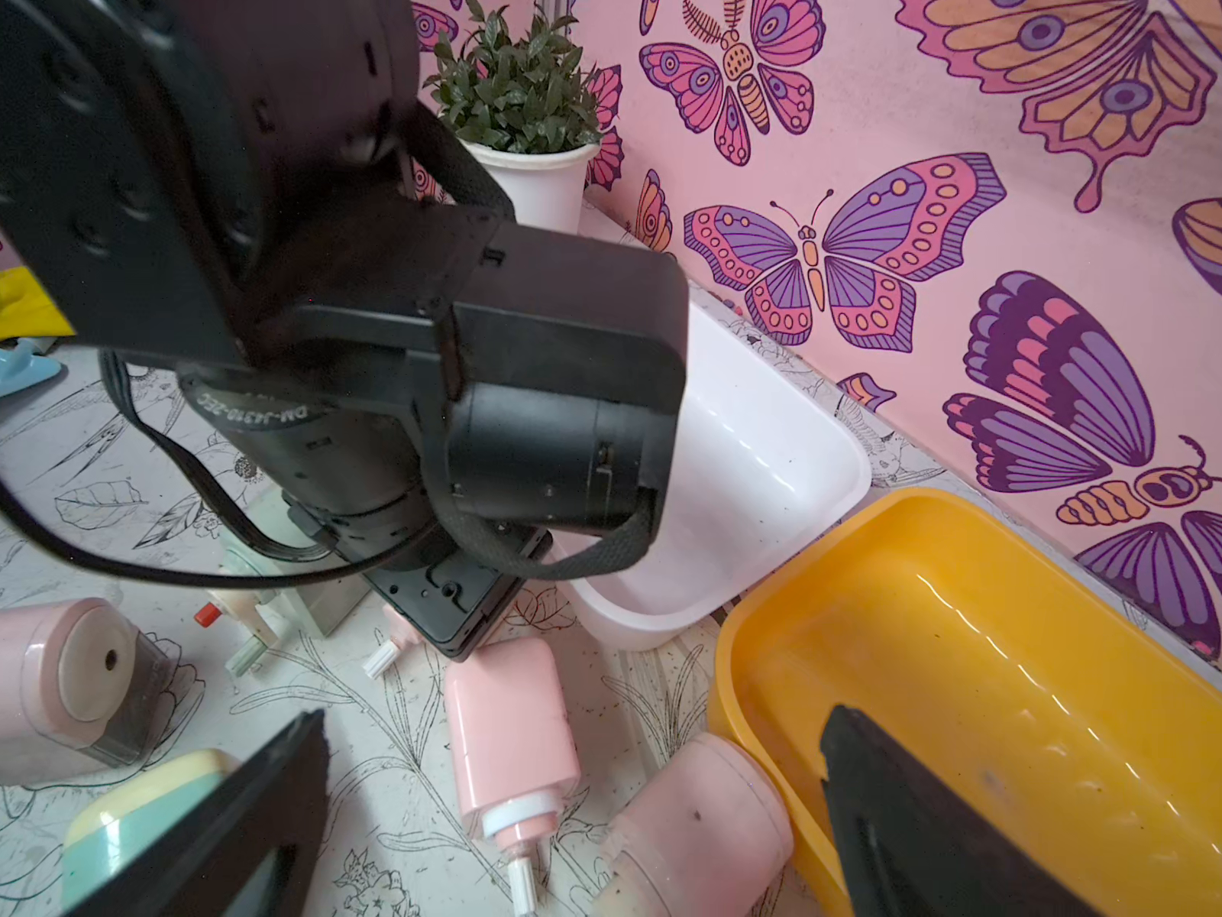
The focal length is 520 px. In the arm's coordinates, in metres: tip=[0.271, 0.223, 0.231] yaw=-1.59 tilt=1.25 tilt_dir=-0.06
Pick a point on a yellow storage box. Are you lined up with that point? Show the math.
Yellow storage box: pixel (968, 673)
Going straight down, the gripper lands at: (523, 896)
Gap right in the image ~ 0.291 m
Gap up in the image ~ 0.117 m
Image right, in the arm's axes = (cos(yaw), sin(yaw)) = (cos(-1.59), sin(-1.59)) = (-0.019, -1.000)
Image up, in the arm's axes = (-sin(yaw), cos(yaw)) = (1.000, -0.019)
Move = gap right * image right + gap up * image up = 0.291 * (-0.019, -1.000) + 0.117 * (1.000, -0.019) = (0.111, -0.293) m
Target = tip + move = (0.271, 0.223) + (0.111, -0.293) = (0.382, -0.070) m
Distance to move = sqrt(0.111**2 + (-0.293)**2) = 0.313 m
Lined up (within 0.02 m)? 0.313 >= 0.02, so no
